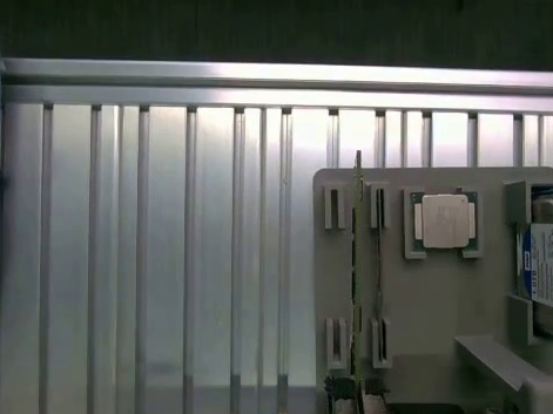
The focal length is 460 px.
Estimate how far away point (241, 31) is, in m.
1.24
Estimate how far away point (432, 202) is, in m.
0.37
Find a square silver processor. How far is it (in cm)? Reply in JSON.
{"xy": [445, 216], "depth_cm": 37.1}
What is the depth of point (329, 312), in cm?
38.0
